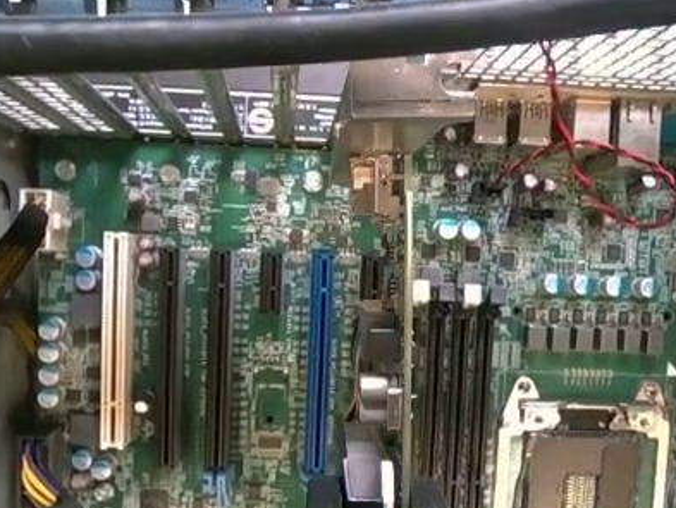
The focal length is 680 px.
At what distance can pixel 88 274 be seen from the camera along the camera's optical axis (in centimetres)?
27.0

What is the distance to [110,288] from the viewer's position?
0.263m

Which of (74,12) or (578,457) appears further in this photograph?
(578,457)

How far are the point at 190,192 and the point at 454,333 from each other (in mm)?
123

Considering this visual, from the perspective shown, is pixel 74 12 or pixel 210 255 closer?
pixel 74 12

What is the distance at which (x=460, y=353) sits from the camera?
0.920 feet

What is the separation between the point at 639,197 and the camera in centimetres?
29.3

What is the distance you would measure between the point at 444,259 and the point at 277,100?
0.107 m

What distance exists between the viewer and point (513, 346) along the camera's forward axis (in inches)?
11.27

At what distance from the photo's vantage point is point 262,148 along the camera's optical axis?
0.928 feet

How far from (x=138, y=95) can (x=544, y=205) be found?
0.554ft

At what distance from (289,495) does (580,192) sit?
0.177m

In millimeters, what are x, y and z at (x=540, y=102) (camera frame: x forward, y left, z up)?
(272, -79, 58)

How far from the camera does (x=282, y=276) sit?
0.280m

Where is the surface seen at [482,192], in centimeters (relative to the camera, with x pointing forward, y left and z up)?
(27.5, -5.7, 2.4)

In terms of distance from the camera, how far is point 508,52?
0.715ft

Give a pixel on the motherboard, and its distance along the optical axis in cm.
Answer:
(238, 245), 28.0 cm
